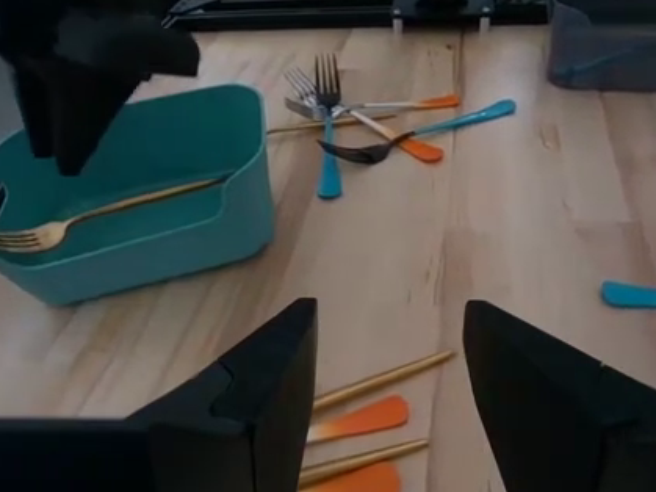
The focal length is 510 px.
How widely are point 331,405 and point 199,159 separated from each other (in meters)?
0.254

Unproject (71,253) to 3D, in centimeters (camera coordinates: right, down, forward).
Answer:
(-20.1, 0.5, 40.6)

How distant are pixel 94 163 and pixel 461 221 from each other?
0.303 metres

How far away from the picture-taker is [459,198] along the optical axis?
0.399 m

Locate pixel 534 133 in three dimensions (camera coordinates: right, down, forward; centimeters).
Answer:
(18.8, -10.2, 44.9)

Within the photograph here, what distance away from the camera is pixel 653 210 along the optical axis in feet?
1.195

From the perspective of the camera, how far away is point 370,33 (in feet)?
2.108

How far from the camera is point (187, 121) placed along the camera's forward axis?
1.397ft

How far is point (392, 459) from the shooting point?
0.262 meters

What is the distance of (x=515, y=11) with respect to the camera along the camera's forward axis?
607 millimetres

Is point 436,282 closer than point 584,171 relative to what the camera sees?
Yes

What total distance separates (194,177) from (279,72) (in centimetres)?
21.0

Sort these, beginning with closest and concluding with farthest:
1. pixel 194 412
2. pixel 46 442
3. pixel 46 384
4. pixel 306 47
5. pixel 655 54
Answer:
pixel 46 442, pixel 194 412, pixel 46 384, pixel 655 54, pixel 306 47

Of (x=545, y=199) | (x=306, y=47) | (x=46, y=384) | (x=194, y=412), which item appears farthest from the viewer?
(x=306, y=47)

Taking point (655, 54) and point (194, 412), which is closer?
point (194, 412)

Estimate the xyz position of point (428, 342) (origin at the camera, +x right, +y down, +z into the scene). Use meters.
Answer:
(0.062, 0.059, 0.310)

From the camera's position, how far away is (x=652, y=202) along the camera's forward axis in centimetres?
37.0

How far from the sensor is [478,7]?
2.007ft

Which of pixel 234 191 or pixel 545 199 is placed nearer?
pixel 234 191

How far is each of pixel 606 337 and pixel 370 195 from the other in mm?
204

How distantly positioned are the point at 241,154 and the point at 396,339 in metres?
0.217

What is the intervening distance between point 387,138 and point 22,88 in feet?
0.942

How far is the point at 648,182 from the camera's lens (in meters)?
0.385
